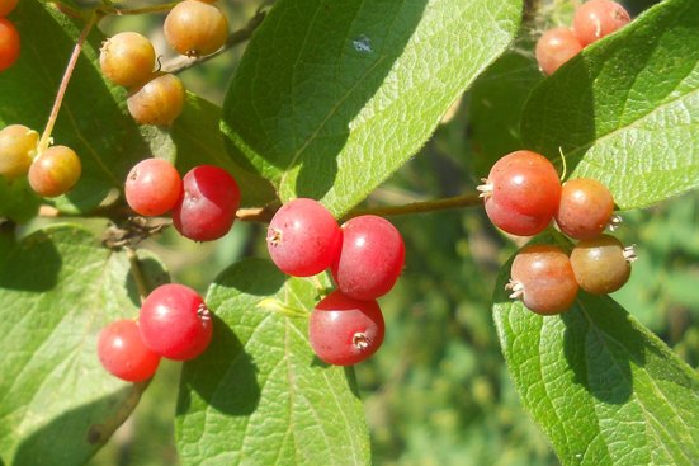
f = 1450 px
How long is the berry stem located at (65, 83) in reality? Reply in plain English. About 14 millimetres.
How far is the berry stem located at (65, 83) from me, looking through this camera? Reply in plain English. Around 132 millimetres.
Give your best guess for how wide the berry stem located at (65, 83) is. Reply in plain English. Just about 1 millimetre.
